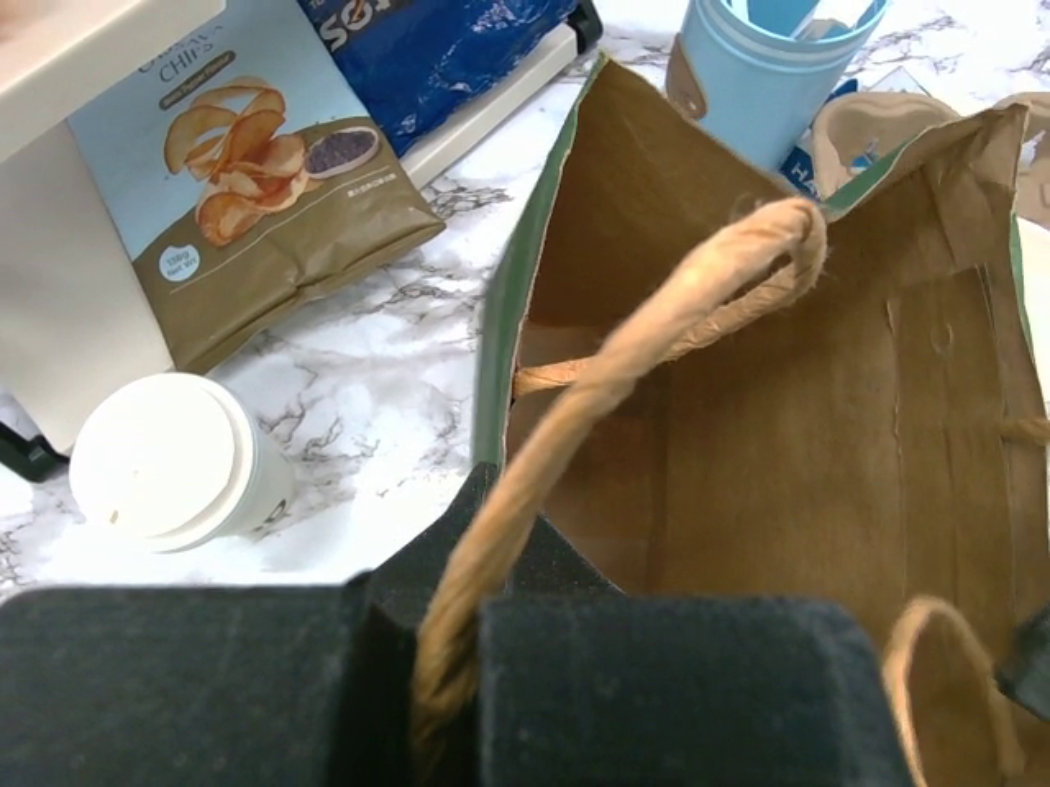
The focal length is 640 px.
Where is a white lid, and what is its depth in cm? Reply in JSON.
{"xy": [161, 459], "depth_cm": 30.8}
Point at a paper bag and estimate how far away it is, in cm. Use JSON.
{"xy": [822, 454], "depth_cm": 21.7}
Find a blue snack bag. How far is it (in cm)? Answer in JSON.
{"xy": [414, 58], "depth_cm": 43.3}
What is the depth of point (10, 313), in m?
0.420
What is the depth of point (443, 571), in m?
0.086
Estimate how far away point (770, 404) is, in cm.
23.3
